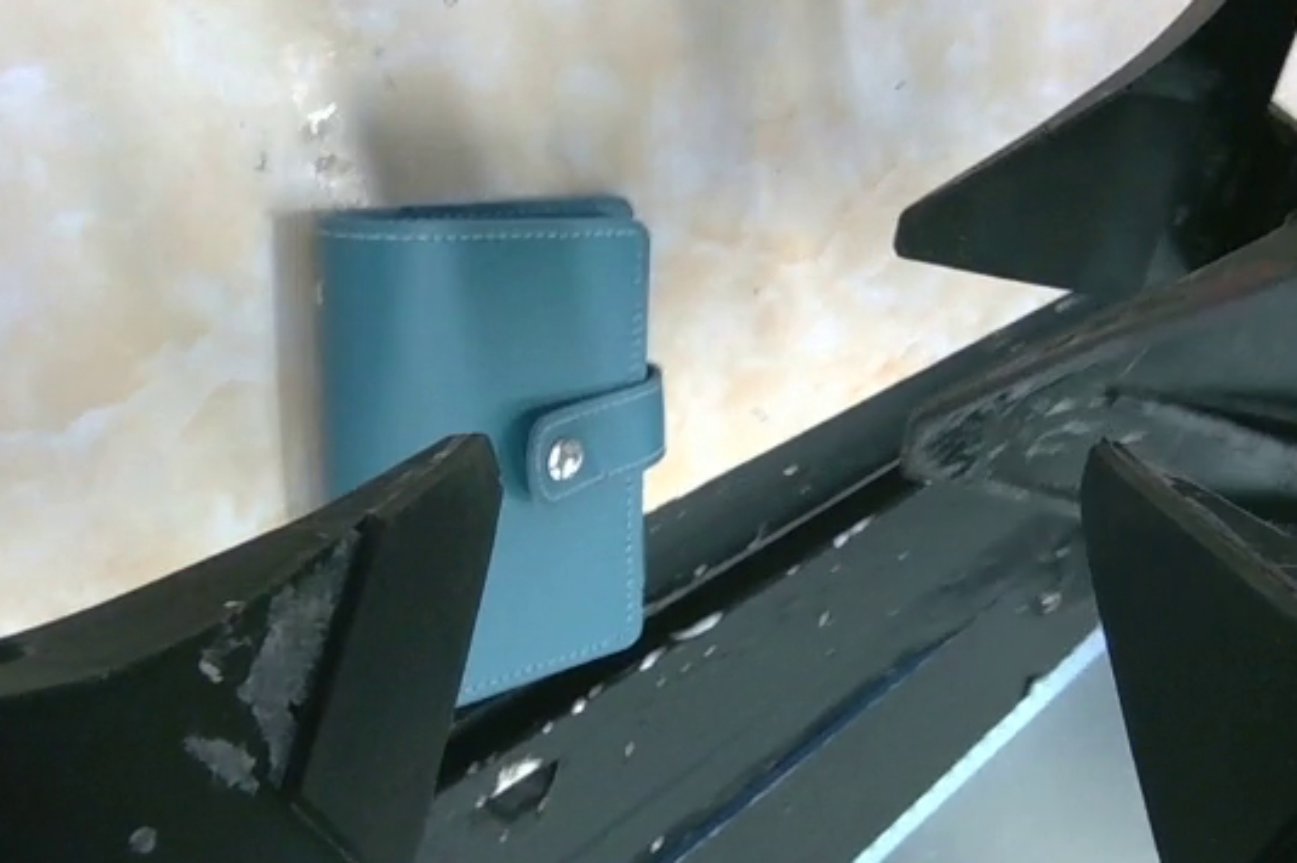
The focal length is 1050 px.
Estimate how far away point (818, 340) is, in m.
0.32
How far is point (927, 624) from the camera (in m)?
0.37
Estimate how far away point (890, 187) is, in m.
0.33
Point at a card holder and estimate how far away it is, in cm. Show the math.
Pixel: (481, 296)
Edges: (480, 205), (508, 687)
Apparent span = √((508 − 480)² + (687 − 205)²) = 483 px
Physical span ≈ 10.7 cm
Distance = focal length × physical span ÷ apparent span = 1050 × 10.7 ÷ 483 = 23.3 cm
